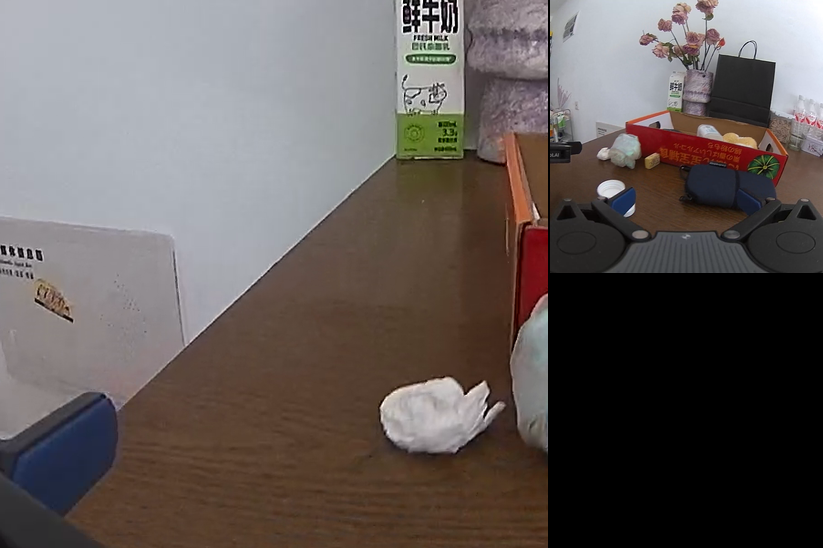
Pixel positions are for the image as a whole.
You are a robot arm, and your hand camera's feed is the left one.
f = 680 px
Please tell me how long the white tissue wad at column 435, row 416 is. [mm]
45 millimetres
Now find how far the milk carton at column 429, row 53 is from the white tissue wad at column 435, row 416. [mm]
519 millimetres
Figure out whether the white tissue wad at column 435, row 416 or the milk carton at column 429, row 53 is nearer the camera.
the white tissue wad
